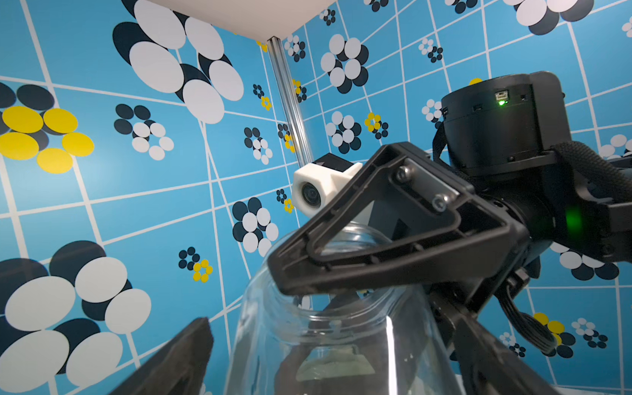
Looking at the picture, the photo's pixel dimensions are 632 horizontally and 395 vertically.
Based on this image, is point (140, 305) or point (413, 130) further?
point (413, 130)

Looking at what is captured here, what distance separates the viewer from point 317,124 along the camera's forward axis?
0.752m

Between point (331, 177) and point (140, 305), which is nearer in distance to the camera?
point (331, 177)

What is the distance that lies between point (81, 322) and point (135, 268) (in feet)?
0.257

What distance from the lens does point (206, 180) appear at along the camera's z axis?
1.707 ft

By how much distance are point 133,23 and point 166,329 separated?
490 millimetres

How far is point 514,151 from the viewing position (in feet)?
0.459

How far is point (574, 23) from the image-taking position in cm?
43.2

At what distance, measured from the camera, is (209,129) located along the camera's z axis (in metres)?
0.543

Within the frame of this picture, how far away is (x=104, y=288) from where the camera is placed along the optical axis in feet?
1.197

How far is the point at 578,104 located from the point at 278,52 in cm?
71.4

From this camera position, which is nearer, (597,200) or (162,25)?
(597,200)

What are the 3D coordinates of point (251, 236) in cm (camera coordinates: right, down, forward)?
(-14.4, 8.2, 59.1)

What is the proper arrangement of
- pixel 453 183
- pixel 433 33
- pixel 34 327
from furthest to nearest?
pixel 433 33
pixel 34 327
pixel 453 183

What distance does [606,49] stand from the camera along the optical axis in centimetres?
42.0

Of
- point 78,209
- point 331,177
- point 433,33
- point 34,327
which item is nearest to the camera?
point 331,177

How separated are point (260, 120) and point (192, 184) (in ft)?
0.862

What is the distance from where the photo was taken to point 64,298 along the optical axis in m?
0.333

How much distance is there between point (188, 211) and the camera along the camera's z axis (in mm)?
480

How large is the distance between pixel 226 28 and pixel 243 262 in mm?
536

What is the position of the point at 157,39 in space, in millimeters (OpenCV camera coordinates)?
(-297, -278, 481)

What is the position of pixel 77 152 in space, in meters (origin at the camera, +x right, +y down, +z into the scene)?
(-0.328, -0.059, 0.363)

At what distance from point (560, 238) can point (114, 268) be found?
493 millimetres
